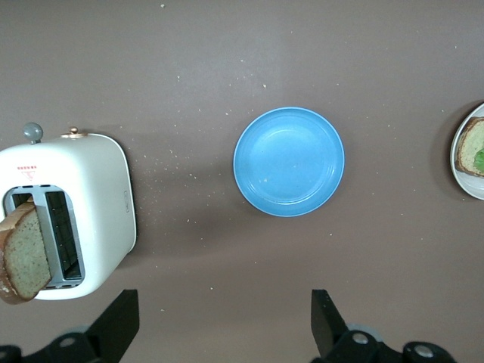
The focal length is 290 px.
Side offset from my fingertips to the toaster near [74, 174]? 20.9 cm to the left
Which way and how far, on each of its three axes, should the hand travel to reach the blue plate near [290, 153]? 9.2 cm to the right, 8.7 cm up, 37.9 cm forward
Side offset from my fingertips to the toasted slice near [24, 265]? 25.8 cm to the left
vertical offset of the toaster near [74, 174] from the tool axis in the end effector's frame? 5.7 cm up
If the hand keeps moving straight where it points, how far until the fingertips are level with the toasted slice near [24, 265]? 18.5 cm
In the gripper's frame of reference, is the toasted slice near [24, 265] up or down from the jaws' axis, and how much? 5.2 cm down
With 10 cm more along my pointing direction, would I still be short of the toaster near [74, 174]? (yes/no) Yes
